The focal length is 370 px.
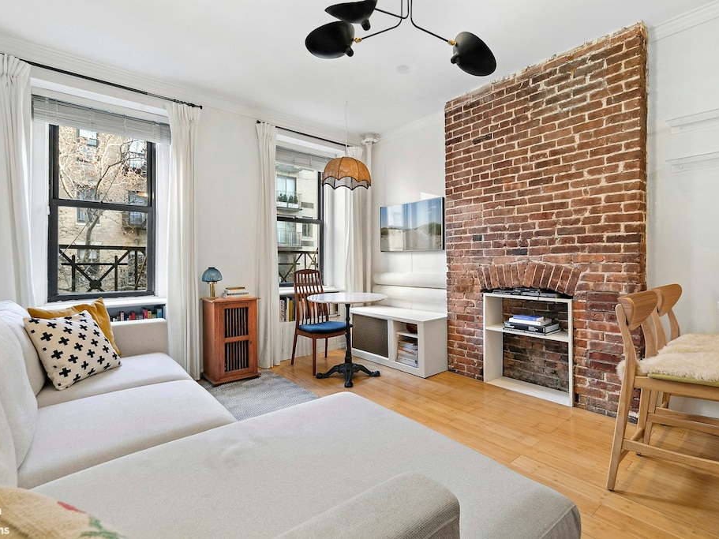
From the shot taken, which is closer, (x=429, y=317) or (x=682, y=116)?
(x=682, y=116)

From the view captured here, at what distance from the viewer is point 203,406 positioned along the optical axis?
1.80 meters

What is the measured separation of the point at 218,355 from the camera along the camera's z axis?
3423mm

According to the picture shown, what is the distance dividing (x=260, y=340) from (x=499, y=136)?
10.1 feet

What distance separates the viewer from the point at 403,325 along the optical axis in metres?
3.91

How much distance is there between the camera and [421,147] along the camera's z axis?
425 cm

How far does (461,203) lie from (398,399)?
195cm

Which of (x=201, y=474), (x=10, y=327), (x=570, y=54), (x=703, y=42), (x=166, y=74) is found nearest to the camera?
(x=201, y=474)

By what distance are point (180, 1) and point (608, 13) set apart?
2.75 meters

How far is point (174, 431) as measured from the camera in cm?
155

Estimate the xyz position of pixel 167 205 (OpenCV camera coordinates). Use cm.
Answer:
(-177, -59, 353)

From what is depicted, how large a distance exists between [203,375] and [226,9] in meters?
3.01

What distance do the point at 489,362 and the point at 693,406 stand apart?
1417 mm

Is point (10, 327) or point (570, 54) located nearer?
point (10, 327)

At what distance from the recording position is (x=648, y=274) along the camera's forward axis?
8.36 ft

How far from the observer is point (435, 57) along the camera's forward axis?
116 inches

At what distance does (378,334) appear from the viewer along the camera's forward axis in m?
3.99

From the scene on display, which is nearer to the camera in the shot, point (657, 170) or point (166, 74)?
point (657, 170)

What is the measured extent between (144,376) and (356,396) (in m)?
1.34

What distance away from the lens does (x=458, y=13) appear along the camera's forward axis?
2410 mm

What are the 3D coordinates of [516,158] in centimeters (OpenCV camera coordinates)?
(137, -97, 318)

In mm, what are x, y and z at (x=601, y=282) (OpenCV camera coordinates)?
(1765, 98, 2638)

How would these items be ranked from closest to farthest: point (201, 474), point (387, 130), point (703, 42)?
point (201, 474) < point (703, 42) < point (387, 130)
